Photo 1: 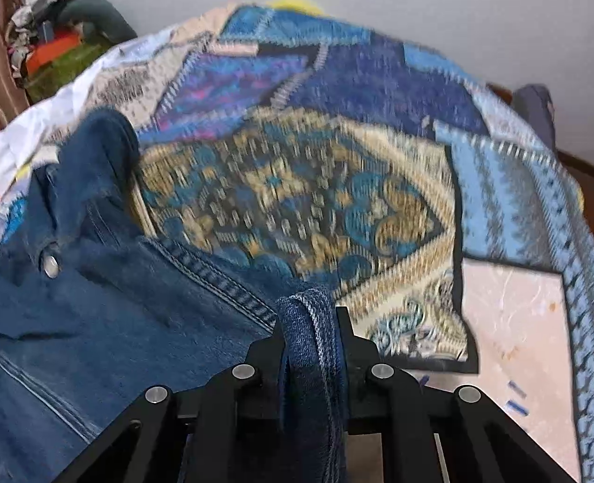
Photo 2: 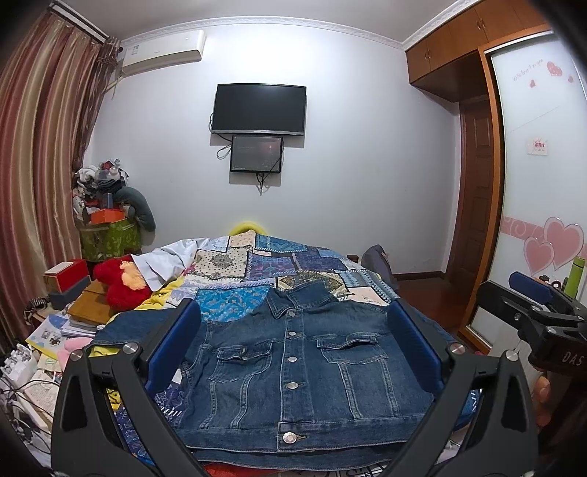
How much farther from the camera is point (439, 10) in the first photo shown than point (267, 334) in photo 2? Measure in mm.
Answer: 249
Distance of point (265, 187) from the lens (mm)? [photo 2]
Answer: 1813
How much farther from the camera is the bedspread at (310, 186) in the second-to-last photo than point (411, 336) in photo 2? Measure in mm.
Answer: 87
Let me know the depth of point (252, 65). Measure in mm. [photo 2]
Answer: 1528
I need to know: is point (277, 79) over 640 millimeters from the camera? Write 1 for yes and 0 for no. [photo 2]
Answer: 1
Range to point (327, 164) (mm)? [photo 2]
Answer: 1821
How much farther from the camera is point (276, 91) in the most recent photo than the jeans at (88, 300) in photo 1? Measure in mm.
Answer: 1431
